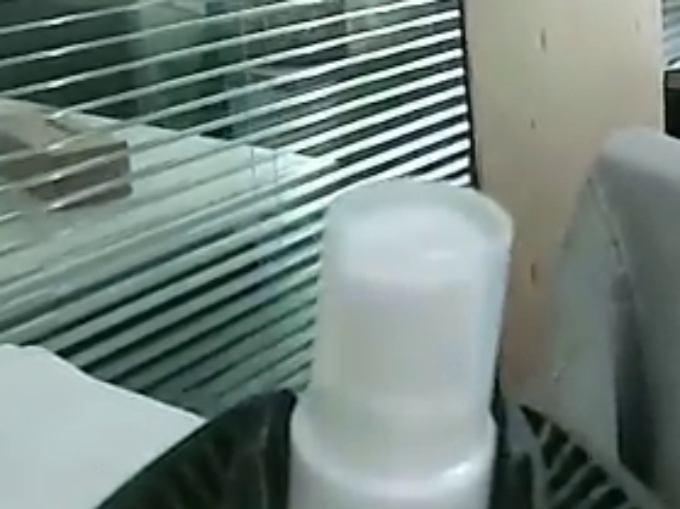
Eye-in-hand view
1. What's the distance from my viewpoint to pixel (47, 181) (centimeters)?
89.0 cm.
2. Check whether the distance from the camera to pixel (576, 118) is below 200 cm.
Yes.
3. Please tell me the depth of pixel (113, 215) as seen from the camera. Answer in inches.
It's roughly 37.3 in from the lens.
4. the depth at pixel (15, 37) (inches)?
About 33.3 in from the camera.
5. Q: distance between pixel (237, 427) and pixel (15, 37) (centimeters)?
~77.7 cm
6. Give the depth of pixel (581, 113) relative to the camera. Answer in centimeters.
Looks like 118.1 cm.
